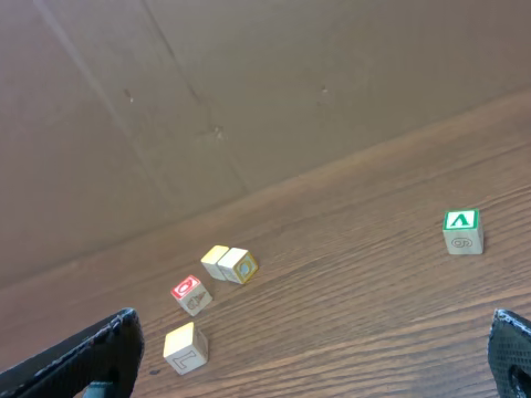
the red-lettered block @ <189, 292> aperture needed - 3.1 cm.
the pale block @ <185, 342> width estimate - 4.1 cm.
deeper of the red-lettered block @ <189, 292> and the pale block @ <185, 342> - The red-lettered block.
